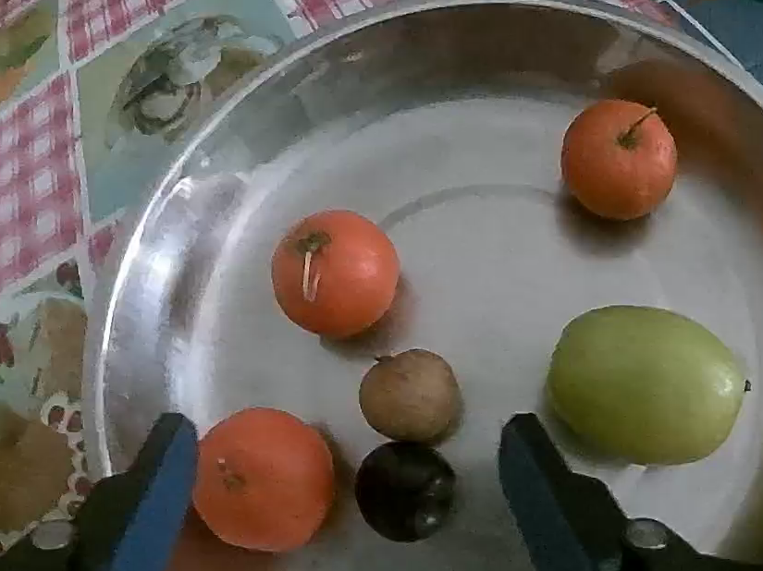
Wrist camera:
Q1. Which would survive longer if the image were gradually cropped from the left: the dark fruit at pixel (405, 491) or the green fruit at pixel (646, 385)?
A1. the green fruit

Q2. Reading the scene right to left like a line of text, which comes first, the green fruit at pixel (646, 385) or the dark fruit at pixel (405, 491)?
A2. the green fruit

